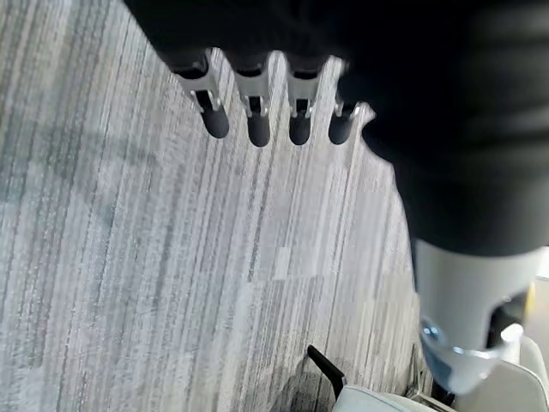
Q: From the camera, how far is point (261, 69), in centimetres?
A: Maybe 11.1 centimetres.
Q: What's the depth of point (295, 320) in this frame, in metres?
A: 0.609 metres from the camera.
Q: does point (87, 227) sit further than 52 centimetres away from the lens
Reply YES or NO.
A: NO
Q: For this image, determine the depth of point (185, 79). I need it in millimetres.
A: Depth: 104 millimetres.
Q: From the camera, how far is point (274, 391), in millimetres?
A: The depth is 589 millimetres.
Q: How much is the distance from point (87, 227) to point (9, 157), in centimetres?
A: Best guess: 9.3 centimetres.
